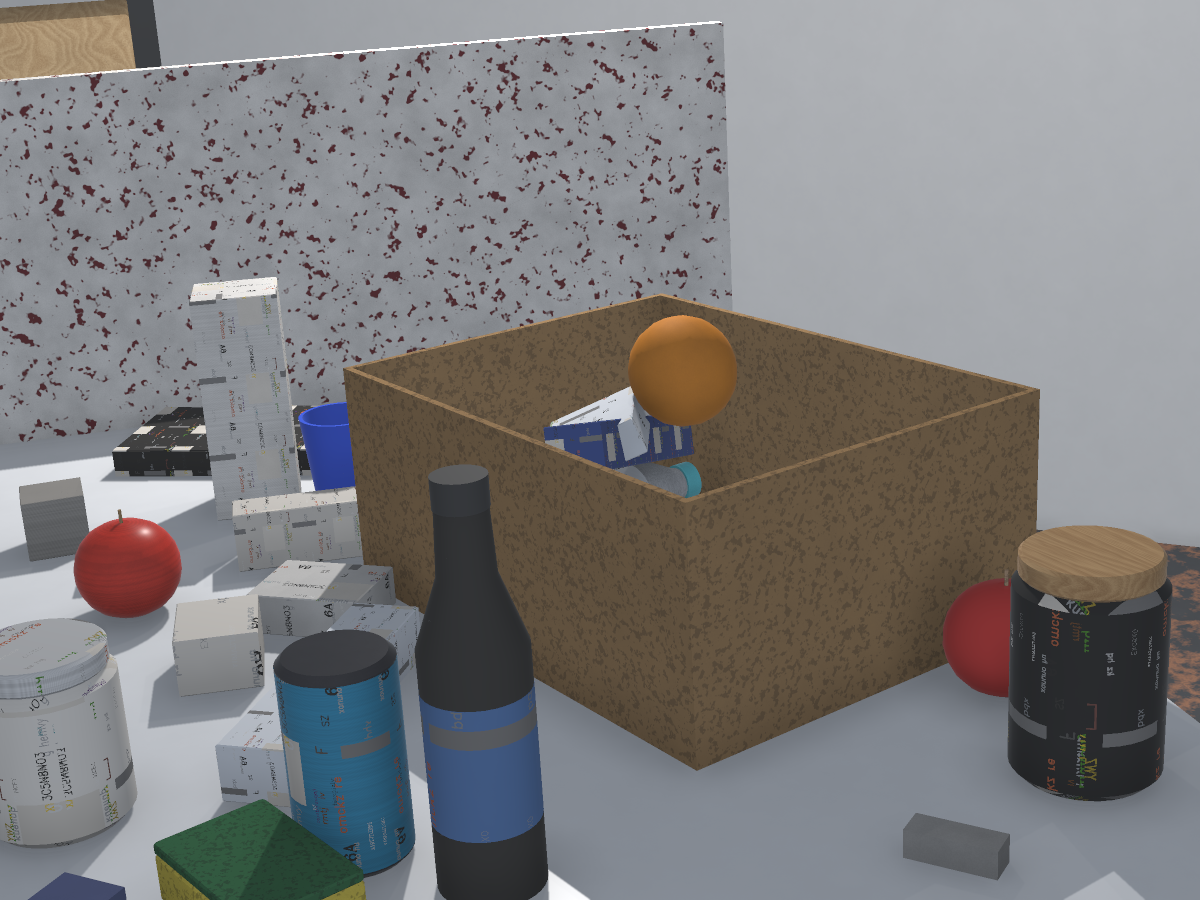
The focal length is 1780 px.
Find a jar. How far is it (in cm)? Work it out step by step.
Pixel: (1089, 662)
Edge pixels: (1081, 800), (1094, 526)
Size in the image = sqrt((1094 - 1081)**2 + (800 - 526)**2) = 274 px
Real size ~ 15.4 cm
Distance from the camera = focal length * real size / size in the image = 1780 * 15.4 / 274 = 100.0 cm
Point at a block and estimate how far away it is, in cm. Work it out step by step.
Pixel: (53, 518)
Edge pixels: (49, 482), (61, 556)
Size in the image = sqrt((61 - 49)**2 + (556 - 482)**2) = 75 px
Real size ~ 6.2 cm
Distance from the camera = focal length * real size / size in the image = 1780 * 6.2 / 75 = 147.1 cm
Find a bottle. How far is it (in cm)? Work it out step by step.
Pixel: (478, 707)
Edge pixels: (418, 688), (533, 679)
Size in the image = sqrt((533 - 418)**2 + (688 - 679)**2) = 115 px
Real size ~ 5.8 cm
Distance from the camera = focal length * real size / size in the image = 1780 * 5.8 / 115 = 89.8 cm
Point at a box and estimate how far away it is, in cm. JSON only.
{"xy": [318, 594], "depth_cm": 126.5}
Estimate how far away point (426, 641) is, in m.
0.895
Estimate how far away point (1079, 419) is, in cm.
366.2
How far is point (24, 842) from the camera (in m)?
1.005
